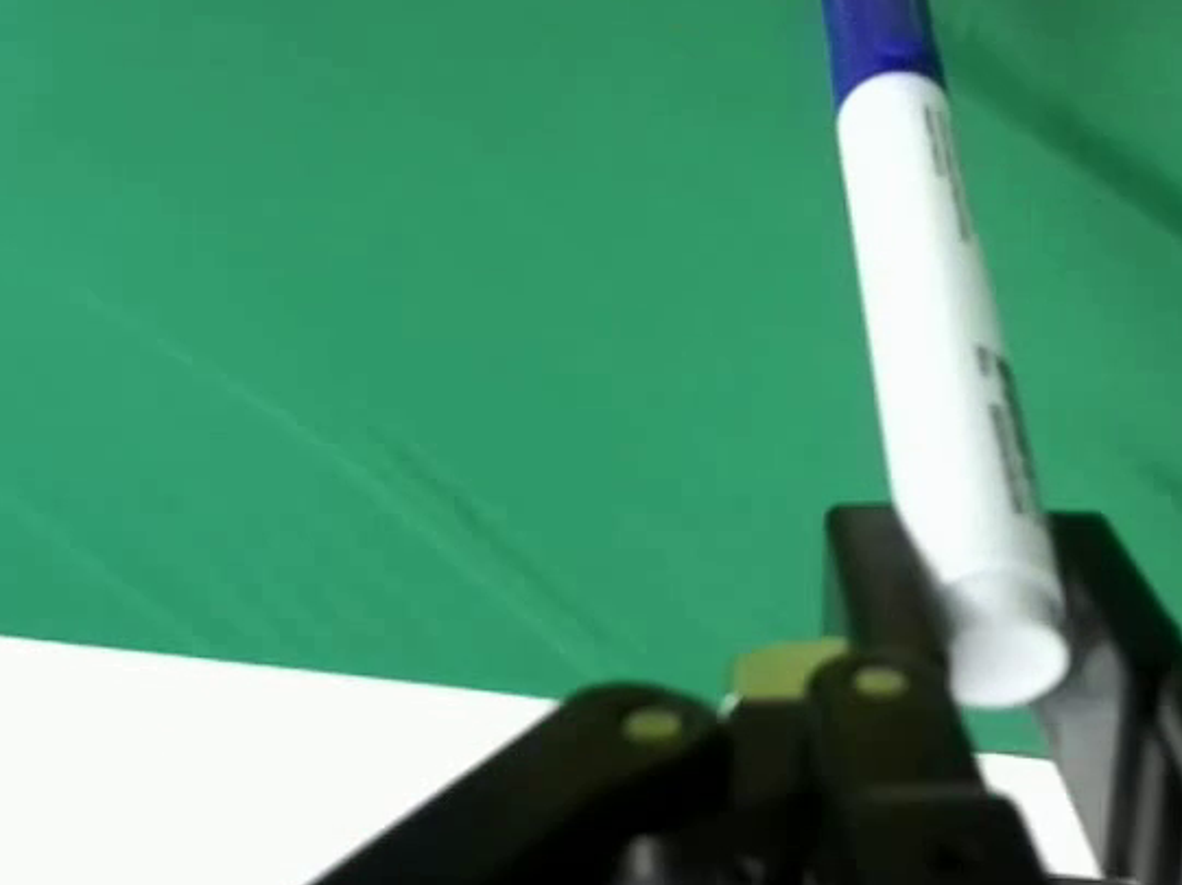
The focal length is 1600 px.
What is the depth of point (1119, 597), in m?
0.147
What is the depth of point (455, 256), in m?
0.440
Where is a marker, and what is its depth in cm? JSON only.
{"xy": [949, 411], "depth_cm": 16.5}
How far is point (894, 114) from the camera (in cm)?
20.0
